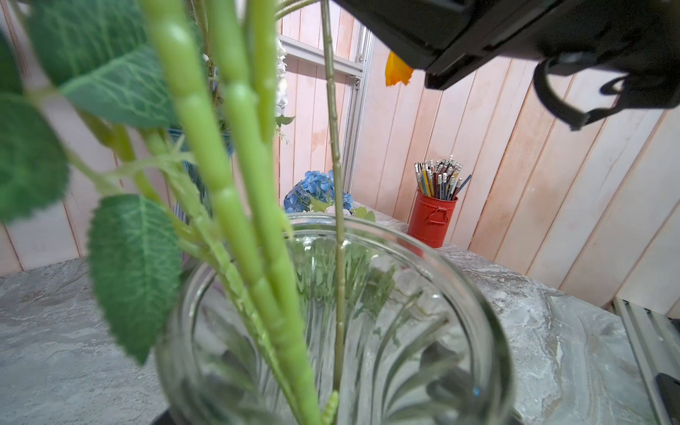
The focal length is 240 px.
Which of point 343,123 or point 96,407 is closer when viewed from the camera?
point 96,407

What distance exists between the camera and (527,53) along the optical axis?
0.312 feet

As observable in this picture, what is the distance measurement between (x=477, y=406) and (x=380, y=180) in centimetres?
73.3

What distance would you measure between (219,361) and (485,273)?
0.56m

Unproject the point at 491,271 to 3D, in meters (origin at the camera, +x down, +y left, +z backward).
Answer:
(0.108, -0.339, -0.513)

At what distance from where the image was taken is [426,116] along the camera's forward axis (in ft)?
2.11

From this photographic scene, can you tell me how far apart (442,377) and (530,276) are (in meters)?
0.62

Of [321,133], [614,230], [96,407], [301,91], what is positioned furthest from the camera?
[321,133]

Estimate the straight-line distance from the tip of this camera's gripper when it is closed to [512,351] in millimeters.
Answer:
368

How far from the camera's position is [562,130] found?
1.545 feet

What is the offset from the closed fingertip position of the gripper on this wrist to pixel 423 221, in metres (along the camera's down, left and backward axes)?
(-0.043, -0.204, -0.451)

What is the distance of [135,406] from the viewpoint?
0.717ft

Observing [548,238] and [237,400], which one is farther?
[548,238]

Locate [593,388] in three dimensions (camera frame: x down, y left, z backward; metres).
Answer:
(0.199, -0.323, -0.296)

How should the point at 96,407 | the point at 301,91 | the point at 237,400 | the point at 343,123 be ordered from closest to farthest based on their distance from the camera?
the point at 237,400, the point at 96,407, the point at 301,91, the point at 343,123

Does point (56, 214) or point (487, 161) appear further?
point (487, 161)

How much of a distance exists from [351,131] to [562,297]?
64.9 cm

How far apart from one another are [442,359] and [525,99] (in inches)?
24.46

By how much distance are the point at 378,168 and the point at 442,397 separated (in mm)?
719

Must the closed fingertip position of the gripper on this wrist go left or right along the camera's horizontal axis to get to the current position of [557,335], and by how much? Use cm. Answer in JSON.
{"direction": "right", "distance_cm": 34.8}

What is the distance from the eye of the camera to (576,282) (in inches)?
19.49

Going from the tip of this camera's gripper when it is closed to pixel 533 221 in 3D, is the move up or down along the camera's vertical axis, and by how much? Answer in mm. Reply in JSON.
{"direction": "up", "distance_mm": 42}

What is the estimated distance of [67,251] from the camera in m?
0.39

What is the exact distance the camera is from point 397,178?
2.399 feet

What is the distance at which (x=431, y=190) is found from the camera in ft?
1.69

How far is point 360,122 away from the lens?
0.77m

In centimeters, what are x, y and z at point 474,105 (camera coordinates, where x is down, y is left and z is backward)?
(-25.0, -33.2, -56.5)
